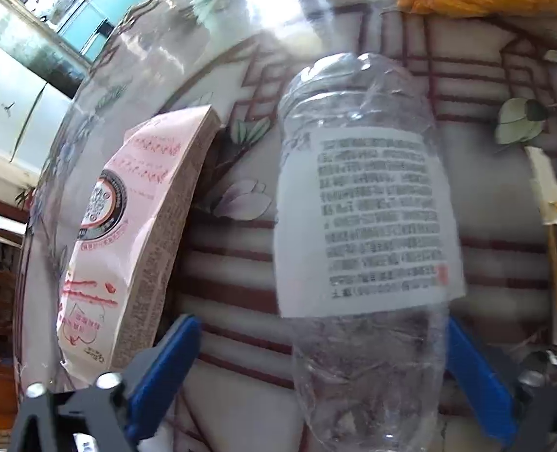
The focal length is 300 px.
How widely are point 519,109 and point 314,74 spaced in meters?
0.115

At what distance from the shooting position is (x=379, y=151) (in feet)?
0.247

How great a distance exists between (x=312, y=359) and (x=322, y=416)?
22 mm

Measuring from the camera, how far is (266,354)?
0.131 metres

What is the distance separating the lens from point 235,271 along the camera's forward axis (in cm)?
14.9

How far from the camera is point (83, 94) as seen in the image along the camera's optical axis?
0.333 m

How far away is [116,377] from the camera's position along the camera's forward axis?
0.072 meters

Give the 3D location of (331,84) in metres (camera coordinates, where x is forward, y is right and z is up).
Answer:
(0.086, 0.015, 0.045)

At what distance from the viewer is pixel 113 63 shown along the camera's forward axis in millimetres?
316

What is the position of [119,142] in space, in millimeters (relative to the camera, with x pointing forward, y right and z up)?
(235, -145, 74)

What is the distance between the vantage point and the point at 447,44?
0.136 meters

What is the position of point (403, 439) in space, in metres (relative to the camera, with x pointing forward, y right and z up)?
(0.067, 0.035, -0.064)

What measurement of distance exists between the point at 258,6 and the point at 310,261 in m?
0.256

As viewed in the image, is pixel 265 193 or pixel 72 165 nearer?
pixel 265 193

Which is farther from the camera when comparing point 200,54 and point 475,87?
point 200,54

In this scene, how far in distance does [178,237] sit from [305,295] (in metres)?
0.099

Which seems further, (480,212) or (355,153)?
(480,212)

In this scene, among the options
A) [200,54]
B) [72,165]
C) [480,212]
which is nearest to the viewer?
[480,212]

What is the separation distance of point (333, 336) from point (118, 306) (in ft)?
0.329

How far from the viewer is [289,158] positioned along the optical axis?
88 mm

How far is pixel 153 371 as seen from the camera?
0.079 m

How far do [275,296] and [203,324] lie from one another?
45 mm

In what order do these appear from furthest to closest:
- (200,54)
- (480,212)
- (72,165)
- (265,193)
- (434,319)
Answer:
(72,165) → (200,54) → (265,193) → (480,212) → (434,319)
